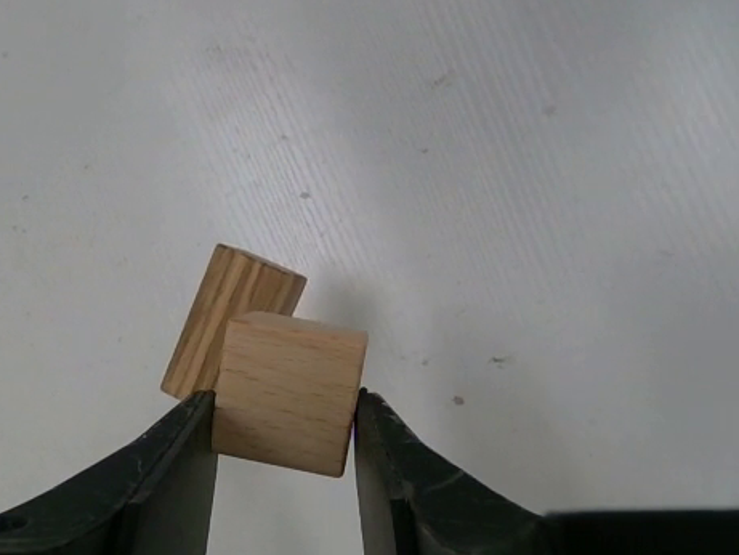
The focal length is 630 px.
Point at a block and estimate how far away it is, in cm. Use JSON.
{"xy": [290, 369], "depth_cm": 13.2}
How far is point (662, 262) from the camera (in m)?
0.285
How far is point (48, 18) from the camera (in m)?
0.359
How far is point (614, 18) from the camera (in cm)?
28.6
